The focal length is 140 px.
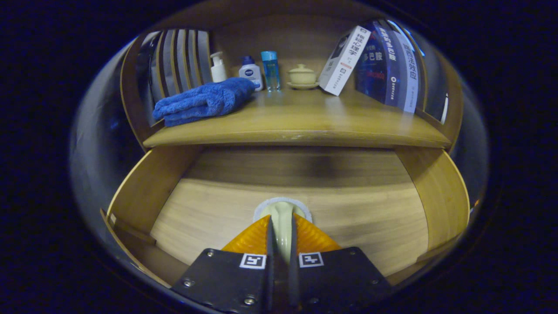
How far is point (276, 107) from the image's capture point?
0.648 ft

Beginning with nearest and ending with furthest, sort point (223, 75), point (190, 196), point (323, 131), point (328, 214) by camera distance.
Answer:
point (323, 131) → point (328, 214) → point (190, 196) → point (223, 75)

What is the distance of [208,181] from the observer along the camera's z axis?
0.834ft

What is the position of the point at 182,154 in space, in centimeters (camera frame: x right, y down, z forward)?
(-22.3, -2.1, 26.2)

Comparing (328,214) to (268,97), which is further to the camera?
(268,97)

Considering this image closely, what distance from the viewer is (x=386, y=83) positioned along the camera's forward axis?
0.178 m

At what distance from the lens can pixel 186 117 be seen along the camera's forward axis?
0.183 m

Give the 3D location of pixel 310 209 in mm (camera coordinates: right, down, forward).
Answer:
(40, 79, 195)

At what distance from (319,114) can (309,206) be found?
0.146 meters

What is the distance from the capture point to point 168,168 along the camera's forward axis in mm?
223

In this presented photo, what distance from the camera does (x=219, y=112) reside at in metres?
0.182

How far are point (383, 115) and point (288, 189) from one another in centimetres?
20.5

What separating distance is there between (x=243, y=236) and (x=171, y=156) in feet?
0.828

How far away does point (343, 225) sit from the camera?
167 millimetres

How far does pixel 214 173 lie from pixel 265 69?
1.033 ft

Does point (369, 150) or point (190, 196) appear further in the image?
point (369, 150)

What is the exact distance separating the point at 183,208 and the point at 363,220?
0.300m

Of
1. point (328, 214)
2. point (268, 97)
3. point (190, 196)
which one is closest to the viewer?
point (328, 214)

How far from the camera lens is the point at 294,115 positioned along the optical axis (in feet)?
0.536

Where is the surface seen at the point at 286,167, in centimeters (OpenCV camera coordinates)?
(0.7, 1.0, 27.0)

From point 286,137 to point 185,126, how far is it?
17.7 cm

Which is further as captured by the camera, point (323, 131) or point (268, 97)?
point (268, 97)

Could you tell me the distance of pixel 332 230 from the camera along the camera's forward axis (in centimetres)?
16.4
